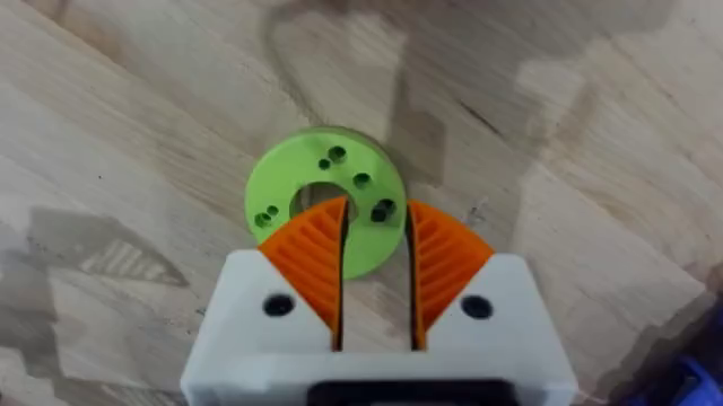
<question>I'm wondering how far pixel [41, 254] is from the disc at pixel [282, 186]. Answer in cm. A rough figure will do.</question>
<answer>19 centimetres.</answer>
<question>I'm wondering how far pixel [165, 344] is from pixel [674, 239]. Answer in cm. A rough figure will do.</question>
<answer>34 centimetres.</answer>
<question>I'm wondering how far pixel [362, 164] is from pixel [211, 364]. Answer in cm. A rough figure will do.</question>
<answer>13 centimetres.</answer>
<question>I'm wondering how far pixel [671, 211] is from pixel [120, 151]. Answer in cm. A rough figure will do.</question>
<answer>32 centimetres.</answer>
